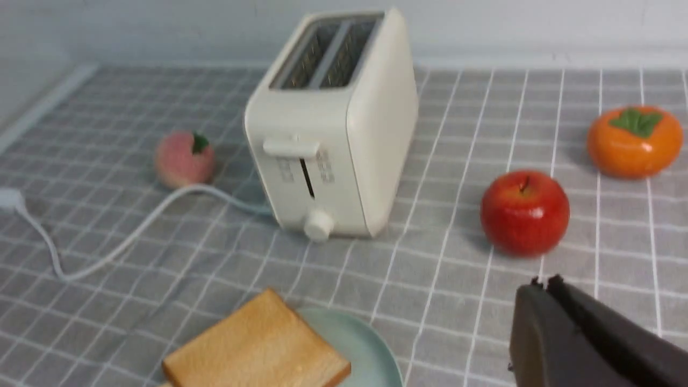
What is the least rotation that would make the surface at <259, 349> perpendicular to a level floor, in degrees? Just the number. 79
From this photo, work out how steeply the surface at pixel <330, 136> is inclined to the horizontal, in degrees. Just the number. 73
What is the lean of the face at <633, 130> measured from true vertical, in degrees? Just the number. 84
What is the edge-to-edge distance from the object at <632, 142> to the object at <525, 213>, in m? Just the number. 0.095
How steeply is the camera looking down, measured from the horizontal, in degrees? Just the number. 41
